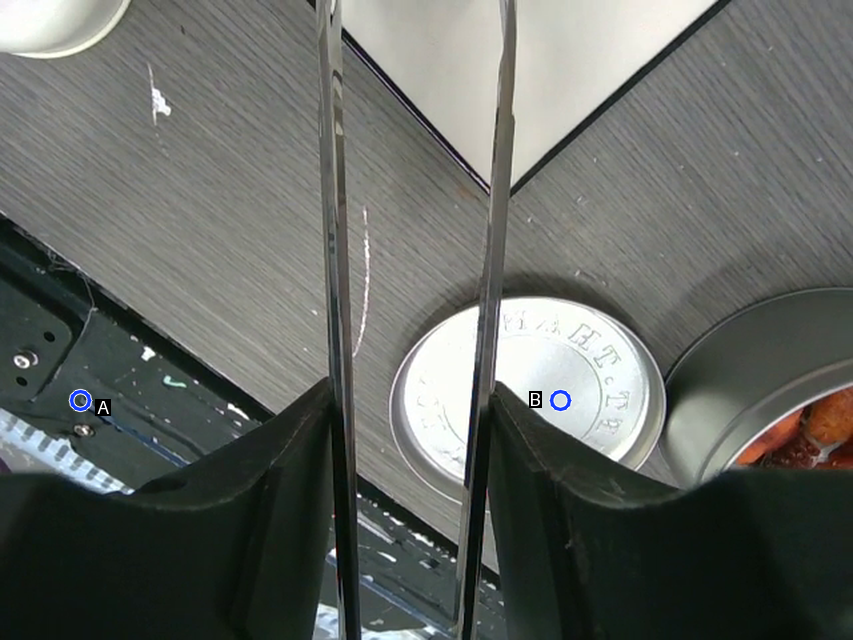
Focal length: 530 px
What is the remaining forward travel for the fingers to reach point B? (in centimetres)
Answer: 6.3
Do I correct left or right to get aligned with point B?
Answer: right
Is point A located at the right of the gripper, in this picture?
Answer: no
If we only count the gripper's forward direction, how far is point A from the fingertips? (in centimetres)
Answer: 7.7
